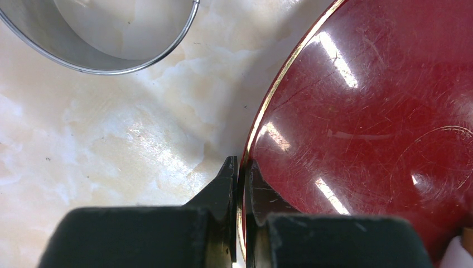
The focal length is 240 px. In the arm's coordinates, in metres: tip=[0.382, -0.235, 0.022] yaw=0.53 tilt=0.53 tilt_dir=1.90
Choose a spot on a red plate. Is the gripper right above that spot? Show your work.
Red plate: pixel (360, 147)
Going straight down, the gripper lands at: (239, 162)
Error right in the image ≈ 0.082 m
Error up in the image ≈ 0.007 m
Image right, in the arm's axes = (cos(yaw), sin(yaw)) = (cos(0.53), sin(0.53)) = (0.863, 0.506)
Image up, in the arm's axes = (-sin(yaw), cos(yaw)) = (-0.506, 0.863)
Move = error right × image right + error up × image up = 0.082 × (0.863, 0.506) + 0.007 × (-0.506, 0.863) = (0.067, 0.048) m
Goal = tip + move = (0.382, -0.235) + (0.067, 0.048) = (0.449, -0.187) m
Distance to move = √(0.067² + 0.048²) = 0.082 m
Lined up (within 0.02 m)? 0.082 ≥ 0.02, so no
